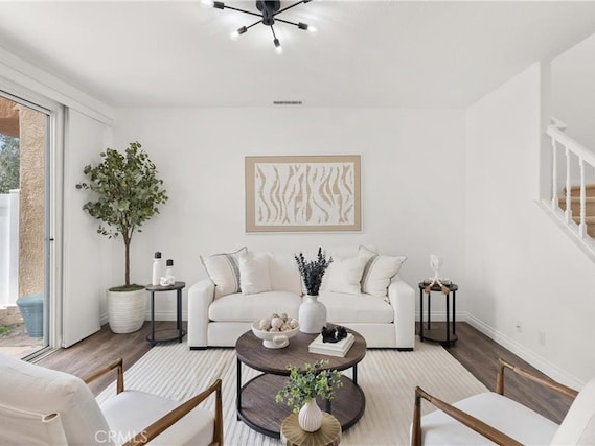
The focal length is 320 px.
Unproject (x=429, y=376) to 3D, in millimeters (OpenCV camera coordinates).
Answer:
(1085, 1266, 2613)

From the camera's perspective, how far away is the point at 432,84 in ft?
10.9

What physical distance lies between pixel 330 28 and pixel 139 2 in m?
1.29

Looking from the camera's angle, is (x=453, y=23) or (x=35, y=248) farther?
(x=35, y=248)

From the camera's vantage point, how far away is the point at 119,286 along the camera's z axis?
159 inches

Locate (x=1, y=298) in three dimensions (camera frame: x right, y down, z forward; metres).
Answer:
(-2.56, 0.65, 2.76)

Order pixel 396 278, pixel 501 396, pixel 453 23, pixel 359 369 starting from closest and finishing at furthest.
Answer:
pixel 501 396 < pixel 453 23 < pixel 359 369 < pixel 396 278

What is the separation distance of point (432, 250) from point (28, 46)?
4.54 metres

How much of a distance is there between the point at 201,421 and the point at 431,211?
3.57m

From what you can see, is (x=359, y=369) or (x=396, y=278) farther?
(x=396, y=278)

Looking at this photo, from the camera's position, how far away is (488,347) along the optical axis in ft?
10.5

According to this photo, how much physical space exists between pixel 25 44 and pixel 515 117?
439cm

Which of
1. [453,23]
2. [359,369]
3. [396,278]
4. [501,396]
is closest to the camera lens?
[501,396]

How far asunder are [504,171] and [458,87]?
1.02 m

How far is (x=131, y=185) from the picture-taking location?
3.70 metres

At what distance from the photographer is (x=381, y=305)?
124 inches

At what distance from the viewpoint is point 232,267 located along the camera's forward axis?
3.49 meters

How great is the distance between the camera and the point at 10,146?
2.85 meters

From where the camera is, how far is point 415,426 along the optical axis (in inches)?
54.3

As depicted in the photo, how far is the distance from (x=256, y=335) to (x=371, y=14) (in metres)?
2.33

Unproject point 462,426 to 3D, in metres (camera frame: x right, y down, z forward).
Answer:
(0.72, 0.89, 1.38)

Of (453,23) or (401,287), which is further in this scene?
(401,287)

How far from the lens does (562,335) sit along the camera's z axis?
2.57m
